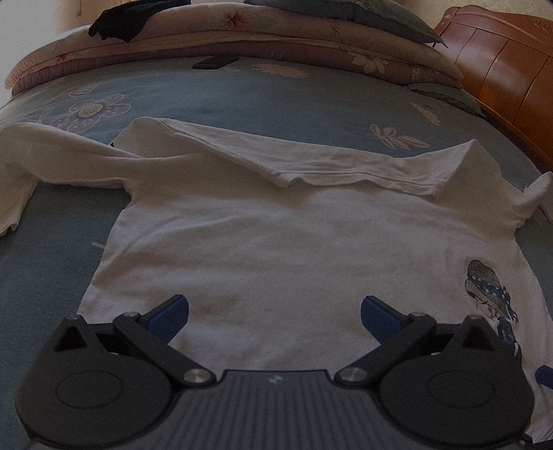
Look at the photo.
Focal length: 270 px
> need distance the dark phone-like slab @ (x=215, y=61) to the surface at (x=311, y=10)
357 mm
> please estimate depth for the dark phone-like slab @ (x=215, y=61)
632 mm
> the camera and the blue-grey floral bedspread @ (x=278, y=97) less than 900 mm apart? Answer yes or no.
yes
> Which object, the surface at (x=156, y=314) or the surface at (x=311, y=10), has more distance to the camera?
the surface at (x=311, y=10)
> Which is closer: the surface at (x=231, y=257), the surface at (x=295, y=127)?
the surface at (x=231, y=257)
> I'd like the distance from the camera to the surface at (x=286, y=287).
176 mm
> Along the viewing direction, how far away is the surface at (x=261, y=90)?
467 mm
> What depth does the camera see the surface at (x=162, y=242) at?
183 mm
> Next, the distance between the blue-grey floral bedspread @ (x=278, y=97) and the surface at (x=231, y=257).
372 mm
